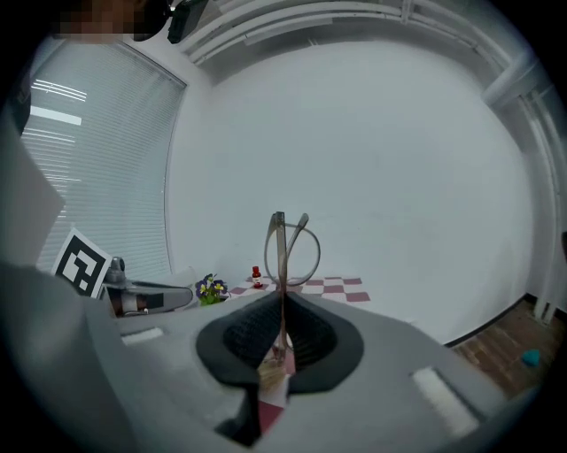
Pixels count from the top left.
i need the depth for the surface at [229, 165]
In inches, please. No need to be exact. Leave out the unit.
33
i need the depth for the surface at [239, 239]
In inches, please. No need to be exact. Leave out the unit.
32
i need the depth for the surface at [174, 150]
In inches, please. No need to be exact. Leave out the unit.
27
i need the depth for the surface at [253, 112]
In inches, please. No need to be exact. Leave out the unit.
30
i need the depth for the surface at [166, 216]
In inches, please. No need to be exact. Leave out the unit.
26
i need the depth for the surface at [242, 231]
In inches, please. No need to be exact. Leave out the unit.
32
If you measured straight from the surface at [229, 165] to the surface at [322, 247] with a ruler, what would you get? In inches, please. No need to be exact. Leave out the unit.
31
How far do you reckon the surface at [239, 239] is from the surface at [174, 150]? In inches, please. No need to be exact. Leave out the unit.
30
